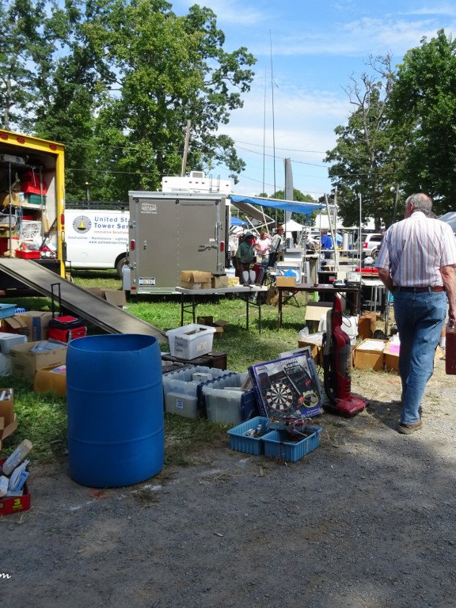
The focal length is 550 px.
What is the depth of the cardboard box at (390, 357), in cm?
712.5
